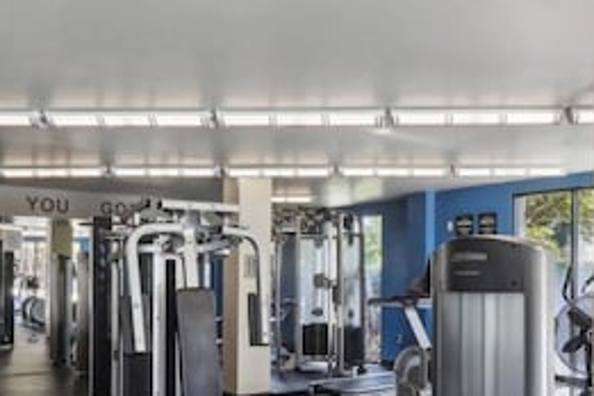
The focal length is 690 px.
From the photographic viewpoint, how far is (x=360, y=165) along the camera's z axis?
706cm

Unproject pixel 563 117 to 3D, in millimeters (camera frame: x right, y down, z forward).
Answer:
(1771, -540, 4381)

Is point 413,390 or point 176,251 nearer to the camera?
point 413,390

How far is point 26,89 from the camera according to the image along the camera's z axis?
4.62 m

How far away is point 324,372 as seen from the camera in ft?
30.2

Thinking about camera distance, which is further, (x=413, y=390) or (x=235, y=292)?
(x=235, y=292)

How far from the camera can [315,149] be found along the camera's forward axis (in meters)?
6.28

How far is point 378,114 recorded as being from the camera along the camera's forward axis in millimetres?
4654

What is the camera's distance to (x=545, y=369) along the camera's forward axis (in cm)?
265

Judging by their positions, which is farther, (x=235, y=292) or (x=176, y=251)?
(x=235, y=292)

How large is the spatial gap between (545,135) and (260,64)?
2707 mm

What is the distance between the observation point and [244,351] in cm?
761

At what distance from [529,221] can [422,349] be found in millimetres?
5294

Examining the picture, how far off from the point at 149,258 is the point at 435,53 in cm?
250

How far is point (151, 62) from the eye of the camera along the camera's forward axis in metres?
3.93

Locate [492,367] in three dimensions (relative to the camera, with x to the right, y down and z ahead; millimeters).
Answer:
(843, 731, 2803)

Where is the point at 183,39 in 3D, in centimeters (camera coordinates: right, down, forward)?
(-50, -73, 353)

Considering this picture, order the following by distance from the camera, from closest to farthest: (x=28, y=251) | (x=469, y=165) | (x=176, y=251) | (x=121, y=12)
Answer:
(x=121, y=12)
(x=176, y=251)
(x=469, y=165)
(x=28, y=251)

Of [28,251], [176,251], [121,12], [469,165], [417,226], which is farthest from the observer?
[28,251]

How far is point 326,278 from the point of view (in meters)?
9.29

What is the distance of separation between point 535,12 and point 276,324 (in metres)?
7.42

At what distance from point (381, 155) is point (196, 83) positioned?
8.78 ft

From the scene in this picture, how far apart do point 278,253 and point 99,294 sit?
2.63 m
